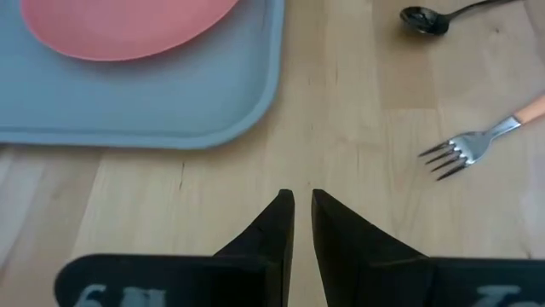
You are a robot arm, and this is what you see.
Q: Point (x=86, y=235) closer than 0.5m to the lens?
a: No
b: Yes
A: b
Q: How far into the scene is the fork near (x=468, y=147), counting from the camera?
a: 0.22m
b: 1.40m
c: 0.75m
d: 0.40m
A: a
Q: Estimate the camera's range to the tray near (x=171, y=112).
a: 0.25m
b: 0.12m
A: a
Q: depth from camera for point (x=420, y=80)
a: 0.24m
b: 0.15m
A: a
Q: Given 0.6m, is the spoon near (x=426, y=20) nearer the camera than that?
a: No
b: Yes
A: b
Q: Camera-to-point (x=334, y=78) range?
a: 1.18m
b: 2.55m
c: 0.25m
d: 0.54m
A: c
